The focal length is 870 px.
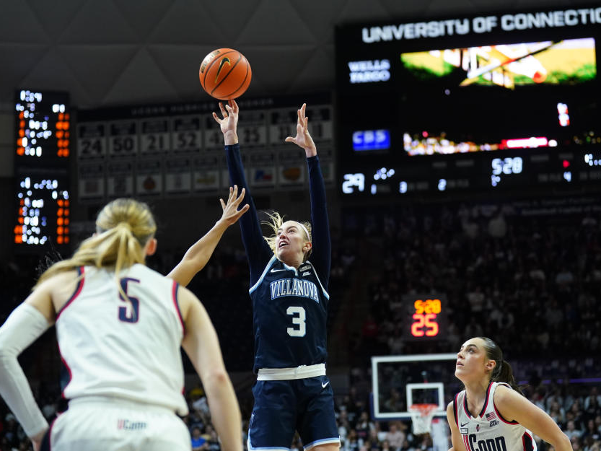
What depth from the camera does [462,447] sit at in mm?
5366

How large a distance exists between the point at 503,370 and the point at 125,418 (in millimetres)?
3451

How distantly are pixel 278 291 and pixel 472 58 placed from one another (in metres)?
10.6

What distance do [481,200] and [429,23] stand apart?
6.61 metres

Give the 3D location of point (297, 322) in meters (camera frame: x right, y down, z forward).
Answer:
(-0.02, 0.55, 5.00)

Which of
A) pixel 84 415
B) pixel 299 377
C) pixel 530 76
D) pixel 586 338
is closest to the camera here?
pixel 84 415

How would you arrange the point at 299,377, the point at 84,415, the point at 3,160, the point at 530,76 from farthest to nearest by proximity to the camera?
the point at 3,160, the point at 530,76, the point at 299,377, the point at 84,415

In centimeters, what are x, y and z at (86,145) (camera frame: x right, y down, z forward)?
(-449, -169, 1843)

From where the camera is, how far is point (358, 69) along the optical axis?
14835 mm

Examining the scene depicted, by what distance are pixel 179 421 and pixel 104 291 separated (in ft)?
1.57

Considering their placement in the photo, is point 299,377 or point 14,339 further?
point 299,377

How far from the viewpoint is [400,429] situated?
45.8 ft

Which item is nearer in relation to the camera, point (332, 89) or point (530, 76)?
point (530, 76)

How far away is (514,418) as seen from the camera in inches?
197

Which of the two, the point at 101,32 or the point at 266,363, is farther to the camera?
the point at 101,32

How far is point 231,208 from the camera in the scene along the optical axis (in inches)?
183

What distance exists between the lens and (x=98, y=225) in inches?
118

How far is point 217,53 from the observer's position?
7.54 m

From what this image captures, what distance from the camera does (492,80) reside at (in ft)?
47.5

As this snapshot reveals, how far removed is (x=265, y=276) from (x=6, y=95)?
54.1 ft

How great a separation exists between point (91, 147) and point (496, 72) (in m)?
8.67

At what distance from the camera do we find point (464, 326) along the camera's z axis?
706 inches

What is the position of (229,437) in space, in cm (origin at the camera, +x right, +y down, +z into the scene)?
(-23, 68, 279)
